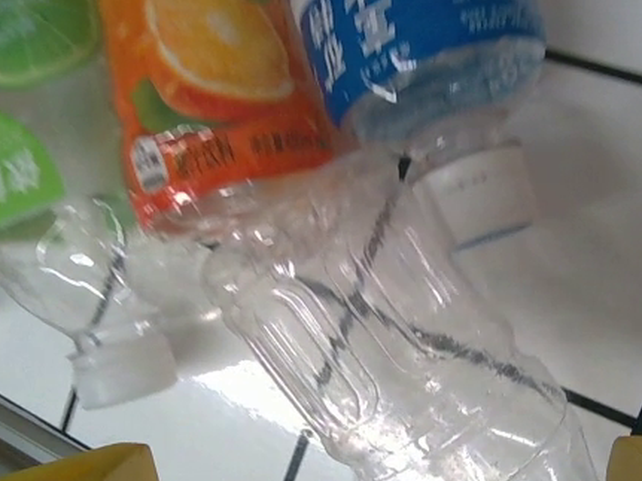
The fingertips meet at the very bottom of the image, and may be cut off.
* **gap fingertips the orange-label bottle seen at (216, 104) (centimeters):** 11
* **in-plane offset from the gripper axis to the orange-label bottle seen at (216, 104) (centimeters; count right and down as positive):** -4, -4
